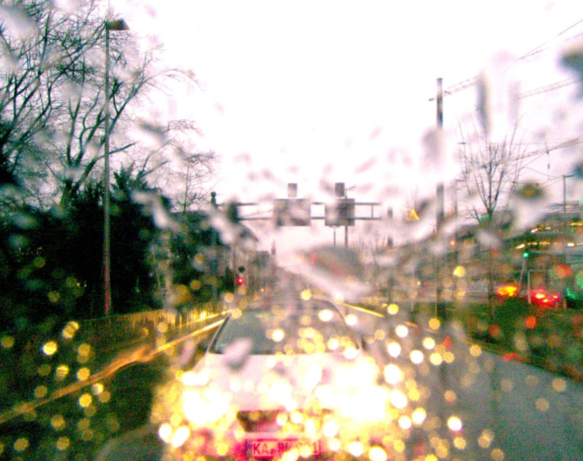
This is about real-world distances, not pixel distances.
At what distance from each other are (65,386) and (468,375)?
7097mm

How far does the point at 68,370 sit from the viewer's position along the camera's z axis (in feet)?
29.2

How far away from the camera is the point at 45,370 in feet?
26.6

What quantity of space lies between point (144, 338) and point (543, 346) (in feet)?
35.4

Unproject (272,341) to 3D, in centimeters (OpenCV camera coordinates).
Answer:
(-27, 157, 633)

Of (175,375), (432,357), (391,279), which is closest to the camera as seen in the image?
(175,375)

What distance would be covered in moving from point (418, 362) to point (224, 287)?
29472mm

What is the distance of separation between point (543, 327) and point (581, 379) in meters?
9.73

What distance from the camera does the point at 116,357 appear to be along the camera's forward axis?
10.9 metres

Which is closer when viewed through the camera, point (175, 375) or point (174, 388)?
point (174, 388)

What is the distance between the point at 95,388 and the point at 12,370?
1.33m

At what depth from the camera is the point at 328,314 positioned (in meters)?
5.34

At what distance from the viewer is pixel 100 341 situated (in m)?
10.5

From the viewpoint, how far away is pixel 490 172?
1418cm

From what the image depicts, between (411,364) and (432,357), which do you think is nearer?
(411,364)

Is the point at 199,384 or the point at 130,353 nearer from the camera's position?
the point at 199,384

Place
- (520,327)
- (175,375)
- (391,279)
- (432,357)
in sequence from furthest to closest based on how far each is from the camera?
(391,279), (520,327), (432,357), (175,375)

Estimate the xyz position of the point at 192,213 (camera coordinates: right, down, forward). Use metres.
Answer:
(-6.40, -0.98, 30.29)

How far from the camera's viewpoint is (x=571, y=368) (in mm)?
7527

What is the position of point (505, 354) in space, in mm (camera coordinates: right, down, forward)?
(4554, 2651, 9410)

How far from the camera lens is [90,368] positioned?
9358 mm

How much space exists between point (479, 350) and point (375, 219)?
18.6m

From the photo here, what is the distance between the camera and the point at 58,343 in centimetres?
860
